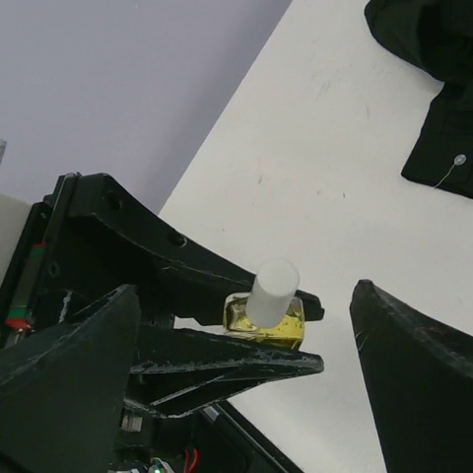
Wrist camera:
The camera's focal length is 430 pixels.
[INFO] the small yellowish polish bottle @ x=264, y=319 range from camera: 16.8 cm
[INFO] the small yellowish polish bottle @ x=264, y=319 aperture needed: 3.3 cm
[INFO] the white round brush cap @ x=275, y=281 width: 1.5 cm
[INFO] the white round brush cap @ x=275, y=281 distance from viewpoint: 15.0 cm
